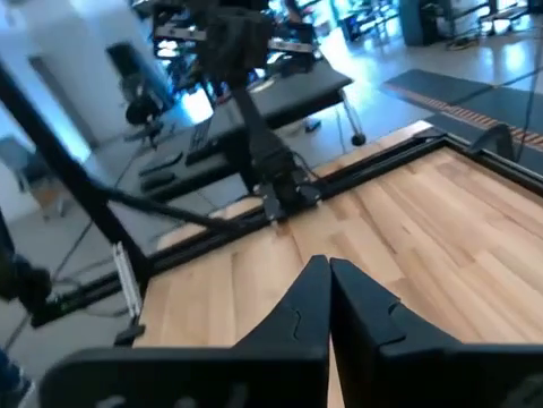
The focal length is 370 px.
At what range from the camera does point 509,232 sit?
51.4cm

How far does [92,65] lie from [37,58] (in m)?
0.546

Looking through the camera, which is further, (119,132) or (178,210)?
(119,132)

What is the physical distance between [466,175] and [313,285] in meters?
0.695

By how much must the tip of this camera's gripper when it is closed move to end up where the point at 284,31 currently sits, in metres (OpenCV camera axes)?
(-0.002, -0.223, 0.327)

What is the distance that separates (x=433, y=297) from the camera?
0.477 m

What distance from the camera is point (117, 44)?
4457 mm

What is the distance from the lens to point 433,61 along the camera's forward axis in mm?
3941

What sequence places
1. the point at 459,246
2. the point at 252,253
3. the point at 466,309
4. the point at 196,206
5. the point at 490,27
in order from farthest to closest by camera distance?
the point at 490,27 → the point at 196,206 → the point at 252,253 → the point at 459,246 → the point at 466,309

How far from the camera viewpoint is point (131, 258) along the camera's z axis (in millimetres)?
791

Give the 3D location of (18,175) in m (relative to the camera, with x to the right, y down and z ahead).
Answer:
(-2.555, -0.292, 3.884)

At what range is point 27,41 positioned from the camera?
423.8 cm

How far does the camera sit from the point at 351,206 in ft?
2.426

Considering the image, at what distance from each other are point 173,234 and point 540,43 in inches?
155.34

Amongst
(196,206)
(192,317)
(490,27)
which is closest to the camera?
(192,317)

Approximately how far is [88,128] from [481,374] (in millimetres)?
5261

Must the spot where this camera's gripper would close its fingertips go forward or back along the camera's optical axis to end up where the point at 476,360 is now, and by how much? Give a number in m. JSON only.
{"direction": "back", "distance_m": 0.072}

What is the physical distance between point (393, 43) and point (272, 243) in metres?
5.231

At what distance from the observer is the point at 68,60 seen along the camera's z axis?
4.389m

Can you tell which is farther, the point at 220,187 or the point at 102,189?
the point at 220,187

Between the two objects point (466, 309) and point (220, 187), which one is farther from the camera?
point (220, 187)

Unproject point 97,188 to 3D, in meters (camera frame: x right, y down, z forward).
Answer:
(-0.324, -0.029, 0.712)

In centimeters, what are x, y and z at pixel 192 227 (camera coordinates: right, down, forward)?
(-19.5, 5.8, 93.9)

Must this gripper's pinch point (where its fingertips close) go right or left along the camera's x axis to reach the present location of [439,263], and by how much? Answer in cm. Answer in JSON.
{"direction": "right", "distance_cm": 22.9}

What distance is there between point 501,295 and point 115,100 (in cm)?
493.8

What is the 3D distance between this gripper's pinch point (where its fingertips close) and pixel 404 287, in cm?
45.1

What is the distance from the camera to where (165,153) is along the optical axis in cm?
138.3
